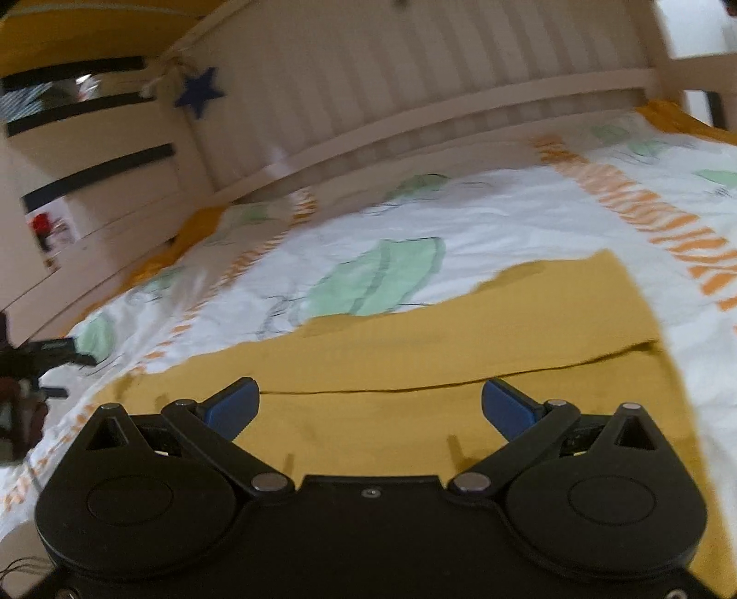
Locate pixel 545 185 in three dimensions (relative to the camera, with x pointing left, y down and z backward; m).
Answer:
(-0.328, -0.221, -0.570)

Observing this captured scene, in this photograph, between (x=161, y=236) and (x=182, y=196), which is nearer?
(x=161, y=236)

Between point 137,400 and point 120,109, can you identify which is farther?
point 120,109

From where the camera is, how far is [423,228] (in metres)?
0.593

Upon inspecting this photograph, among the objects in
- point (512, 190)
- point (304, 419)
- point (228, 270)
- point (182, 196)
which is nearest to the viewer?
point (304, 419)

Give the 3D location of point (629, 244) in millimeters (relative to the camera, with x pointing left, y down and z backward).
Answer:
(-274, -61, -289)

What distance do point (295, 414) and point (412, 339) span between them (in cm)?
11.8

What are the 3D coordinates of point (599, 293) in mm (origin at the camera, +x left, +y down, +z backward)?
(-185, -6, -236)

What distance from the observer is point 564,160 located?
0.693 m

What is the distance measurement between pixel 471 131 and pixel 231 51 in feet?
3.309

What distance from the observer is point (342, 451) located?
0.217m

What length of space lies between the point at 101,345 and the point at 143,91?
1086 mm

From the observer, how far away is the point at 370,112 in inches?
42.40

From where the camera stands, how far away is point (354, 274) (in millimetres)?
541

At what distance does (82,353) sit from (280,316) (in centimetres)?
47.9

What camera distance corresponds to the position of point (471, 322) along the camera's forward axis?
0.280 meters

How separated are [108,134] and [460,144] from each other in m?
1.249

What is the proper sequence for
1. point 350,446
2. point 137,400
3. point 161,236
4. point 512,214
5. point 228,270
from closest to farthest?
1. point 350,446
2. point 137,400
3. point 512,214
4. point 228,270
5. point 161,236

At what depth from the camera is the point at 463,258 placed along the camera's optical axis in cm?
41.8

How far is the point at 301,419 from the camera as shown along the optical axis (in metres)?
0.261

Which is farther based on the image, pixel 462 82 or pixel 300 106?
pixel 300 106

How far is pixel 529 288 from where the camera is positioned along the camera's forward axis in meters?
0.287

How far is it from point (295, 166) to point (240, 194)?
28.2 cm
